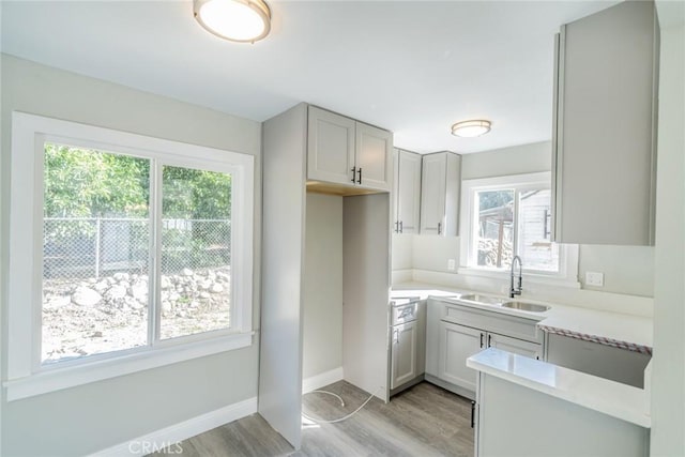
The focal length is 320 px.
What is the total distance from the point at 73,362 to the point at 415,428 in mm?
2345

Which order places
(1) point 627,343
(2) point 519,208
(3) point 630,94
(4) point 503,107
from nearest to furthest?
(3) point 630,94 < (1) point 627,343 < (4) point 503,107 < (2) point 519,208

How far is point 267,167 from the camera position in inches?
103

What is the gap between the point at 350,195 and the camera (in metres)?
3.19

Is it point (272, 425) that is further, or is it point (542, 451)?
point (272, 425)

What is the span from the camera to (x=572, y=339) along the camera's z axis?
82.7 inches

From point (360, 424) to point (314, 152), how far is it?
2.12m

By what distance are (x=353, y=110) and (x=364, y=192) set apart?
0.79 m

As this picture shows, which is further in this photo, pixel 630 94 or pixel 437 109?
pixel 437 109

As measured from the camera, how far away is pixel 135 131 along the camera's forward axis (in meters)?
2.08

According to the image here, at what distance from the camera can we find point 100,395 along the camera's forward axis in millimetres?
1951

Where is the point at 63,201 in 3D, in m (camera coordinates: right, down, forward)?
(-1.65, -0.16, 1.89)

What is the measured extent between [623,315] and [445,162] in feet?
6.64

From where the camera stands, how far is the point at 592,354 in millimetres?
2008

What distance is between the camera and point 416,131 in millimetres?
2828

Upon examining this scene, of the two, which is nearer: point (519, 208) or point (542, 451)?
point (542, 451)

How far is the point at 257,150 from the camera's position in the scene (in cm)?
266

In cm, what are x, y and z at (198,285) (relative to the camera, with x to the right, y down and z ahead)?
(-109, 43, 243)

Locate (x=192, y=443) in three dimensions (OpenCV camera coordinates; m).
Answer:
(-1.05, 1.51, 2.24)

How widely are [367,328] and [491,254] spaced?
1570 millimetres

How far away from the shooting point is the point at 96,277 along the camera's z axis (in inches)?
78.8

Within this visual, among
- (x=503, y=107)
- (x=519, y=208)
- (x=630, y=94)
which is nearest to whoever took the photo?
(x=630, y=94)

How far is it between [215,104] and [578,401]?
2.60m
